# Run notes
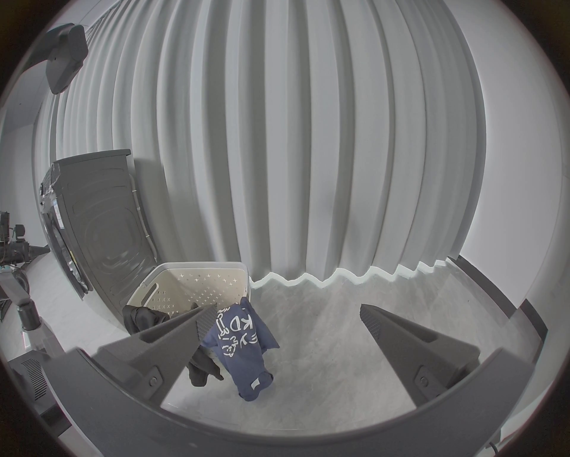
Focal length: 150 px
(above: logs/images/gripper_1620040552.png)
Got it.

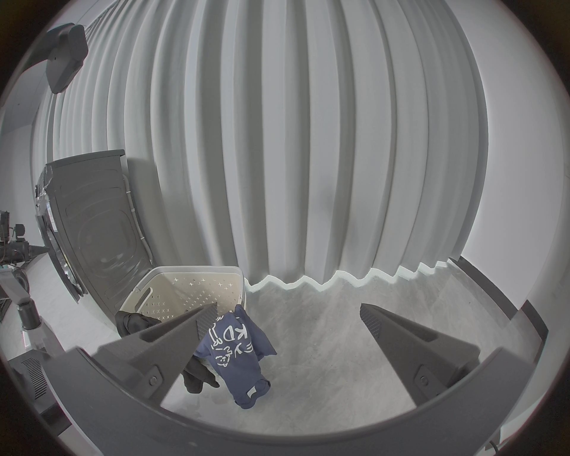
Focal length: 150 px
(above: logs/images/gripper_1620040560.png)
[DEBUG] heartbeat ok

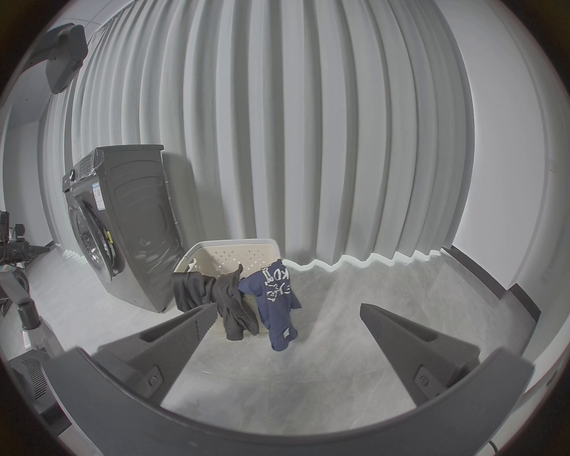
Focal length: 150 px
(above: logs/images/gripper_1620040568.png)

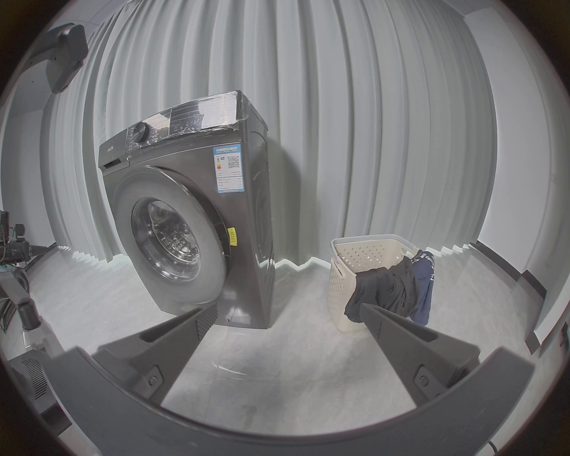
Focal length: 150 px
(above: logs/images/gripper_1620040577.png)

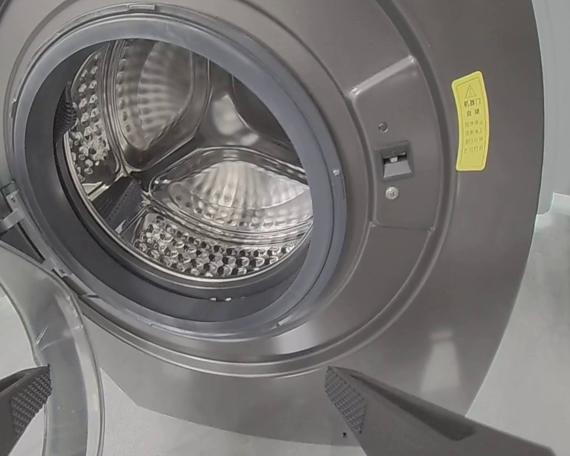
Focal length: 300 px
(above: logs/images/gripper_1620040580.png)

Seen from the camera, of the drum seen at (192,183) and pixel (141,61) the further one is the drum seen at (192,183).
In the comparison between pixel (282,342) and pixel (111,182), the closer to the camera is pixel (282,342).
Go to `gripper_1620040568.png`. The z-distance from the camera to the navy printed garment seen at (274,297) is 0.434 meters.
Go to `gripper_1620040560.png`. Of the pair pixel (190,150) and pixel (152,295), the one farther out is pixel (190,150).
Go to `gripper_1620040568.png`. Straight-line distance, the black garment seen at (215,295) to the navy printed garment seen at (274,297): 0.182 meters.
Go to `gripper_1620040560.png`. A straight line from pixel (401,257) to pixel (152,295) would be 1.209 meters long.
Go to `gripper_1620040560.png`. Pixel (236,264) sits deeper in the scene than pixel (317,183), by 0.192 meters.
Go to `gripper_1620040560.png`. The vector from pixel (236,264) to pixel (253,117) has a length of 0.749 meters.
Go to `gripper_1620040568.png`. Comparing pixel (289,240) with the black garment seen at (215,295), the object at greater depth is pixel (289,240).
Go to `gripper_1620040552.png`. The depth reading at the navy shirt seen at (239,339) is 0.300 meters.
